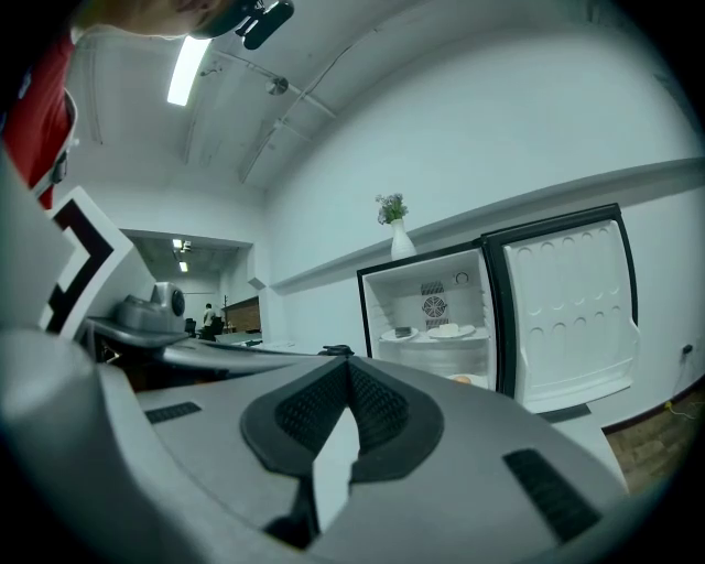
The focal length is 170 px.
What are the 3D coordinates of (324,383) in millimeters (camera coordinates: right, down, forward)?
(-15, 60, 85)

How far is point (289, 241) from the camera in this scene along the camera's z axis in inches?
72.26

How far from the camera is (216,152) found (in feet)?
5.456

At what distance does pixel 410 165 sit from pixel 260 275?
2.204 metres

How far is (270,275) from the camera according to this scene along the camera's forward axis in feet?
7.183

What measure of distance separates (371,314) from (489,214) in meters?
0.849

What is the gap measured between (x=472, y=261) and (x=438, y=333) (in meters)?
0.244

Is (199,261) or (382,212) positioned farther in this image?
(199,261)

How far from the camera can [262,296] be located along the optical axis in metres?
2.262

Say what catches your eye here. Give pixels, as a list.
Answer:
- fridge (441,325)

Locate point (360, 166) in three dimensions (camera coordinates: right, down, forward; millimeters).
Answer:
(75, -884, 1181)

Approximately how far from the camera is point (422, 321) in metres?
0.646

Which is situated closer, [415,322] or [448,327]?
[448,327]

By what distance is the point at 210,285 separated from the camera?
4.482 metres

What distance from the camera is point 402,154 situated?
0.951 metres

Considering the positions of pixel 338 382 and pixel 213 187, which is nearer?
pixel 338 382

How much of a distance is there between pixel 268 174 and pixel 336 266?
2017 mm

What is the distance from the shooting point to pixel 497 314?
310 millimetres
